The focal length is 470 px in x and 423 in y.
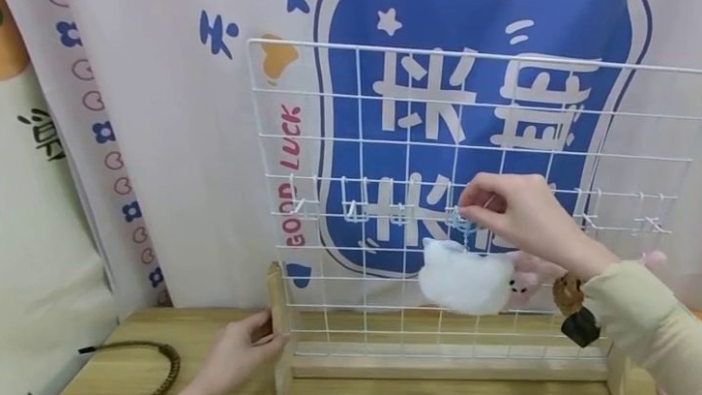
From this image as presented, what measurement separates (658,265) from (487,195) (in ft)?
0.77

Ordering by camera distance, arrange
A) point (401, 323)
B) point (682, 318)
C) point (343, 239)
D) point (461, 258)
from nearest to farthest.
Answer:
point (682, 318) → point (461, 258) → point (401, 323) → point (343, 239)

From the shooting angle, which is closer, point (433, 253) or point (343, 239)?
point (433, 253)

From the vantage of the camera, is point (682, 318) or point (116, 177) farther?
point (116, 177)

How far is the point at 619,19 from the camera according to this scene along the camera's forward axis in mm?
488

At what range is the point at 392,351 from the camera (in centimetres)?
63.2

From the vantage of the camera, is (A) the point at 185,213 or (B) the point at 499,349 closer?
(B) the point at 499,349

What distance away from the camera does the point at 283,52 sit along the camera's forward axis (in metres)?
0.56

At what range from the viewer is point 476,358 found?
61.1 centimetres

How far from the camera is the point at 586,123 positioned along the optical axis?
22.09 inches

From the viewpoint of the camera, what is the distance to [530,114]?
53.3cm

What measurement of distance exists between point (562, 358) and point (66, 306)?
66.5 centimetres

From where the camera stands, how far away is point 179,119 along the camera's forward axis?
64.1 centimetres

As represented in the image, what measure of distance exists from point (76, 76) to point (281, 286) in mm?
386

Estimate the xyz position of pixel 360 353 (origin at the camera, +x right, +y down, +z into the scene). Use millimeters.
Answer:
(14, 239, 642)

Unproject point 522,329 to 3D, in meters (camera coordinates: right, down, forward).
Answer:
(0.241, 0.208, 0.620)

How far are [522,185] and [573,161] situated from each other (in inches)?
9.79

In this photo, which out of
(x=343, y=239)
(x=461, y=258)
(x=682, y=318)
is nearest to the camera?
(x=682, y=318)

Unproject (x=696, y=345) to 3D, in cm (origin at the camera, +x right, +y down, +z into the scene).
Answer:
(24.7, 11.9, 28.9)

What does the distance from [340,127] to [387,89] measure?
0.08 m

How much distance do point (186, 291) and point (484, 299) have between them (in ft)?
1.68

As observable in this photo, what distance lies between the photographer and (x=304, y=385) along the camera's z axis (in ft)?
2.09

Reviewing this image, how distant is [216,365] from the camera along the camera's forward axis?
51.6 centimetres
